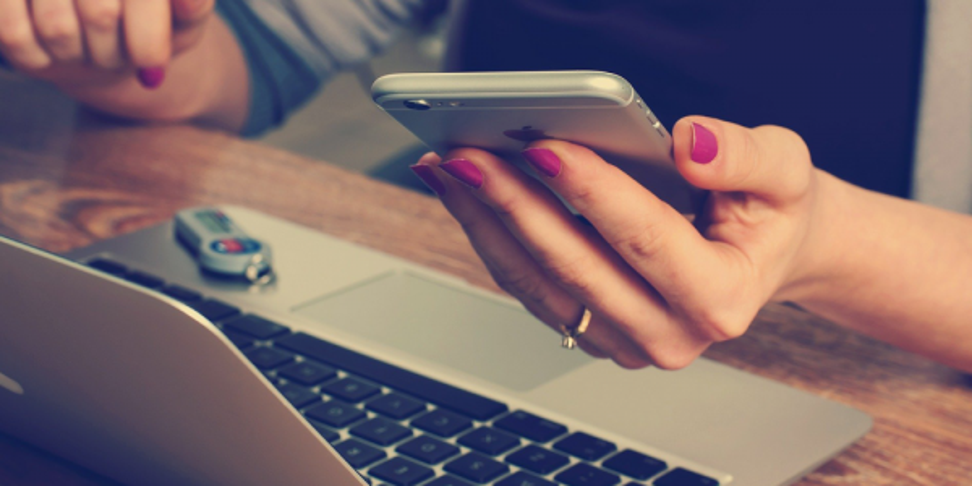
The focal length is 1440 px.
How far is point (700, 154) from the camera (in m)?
0.401
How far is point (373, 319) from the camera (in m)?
0.515
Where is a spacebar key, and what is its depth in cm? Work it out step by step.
Pixel: (392, 376)
Endpoints: (277, 339), (499, 413)
Size in the image = √((499 − 277)² + (413 − 339)²) = 234 px
Real size ≈ 7.5 cm
Distance = focal length × real size / size in the image = 1440 × 7.5 / 234 = 46.2 cm
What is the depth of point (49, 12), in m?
0.592
